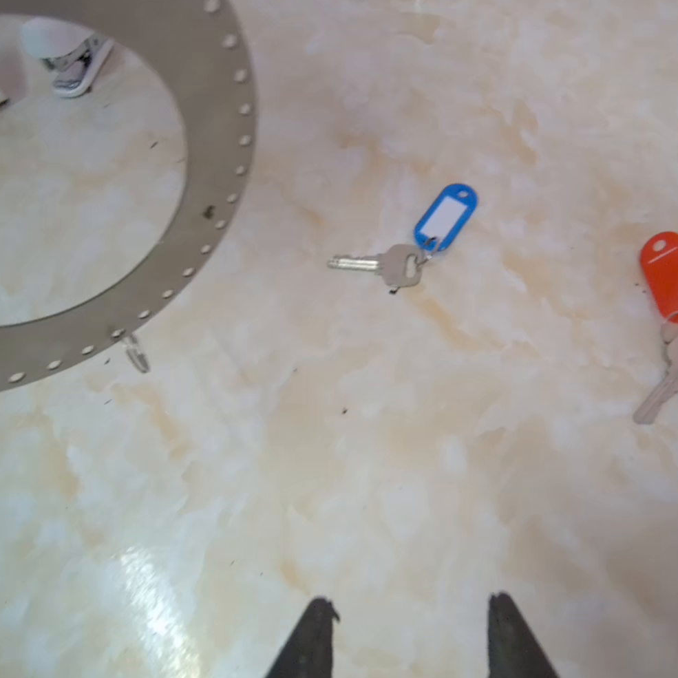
**Question:** From the camera's view, does putting your hand on the left side of the orange-red tag at pixel <676, 281> and pushing move the orange-red tag at pixel <676, 281> toward the blue-tagged key at pixel <451, 210>?
**Answer:** no

**Question:** Where should a text box go to avoid covering the blue-tagged key at pixel <451, 210>, right or left?
**Answer:** left

